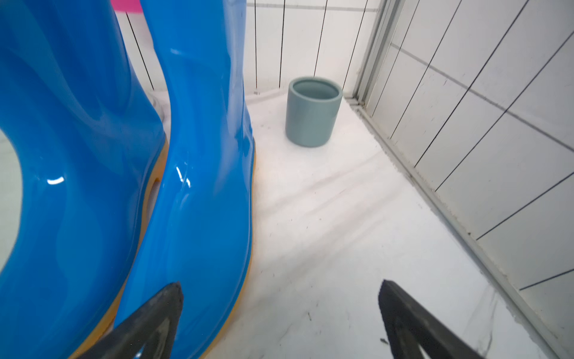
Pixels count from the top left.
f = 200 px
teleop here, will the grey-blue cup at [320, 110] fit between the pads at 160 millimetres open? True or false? True.
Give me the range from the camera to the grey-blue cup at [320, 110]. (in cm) Approx. 26.7 centimetres.
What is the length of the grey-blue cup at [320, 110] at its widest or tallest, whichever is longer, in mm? Approx. 99 millimetres.
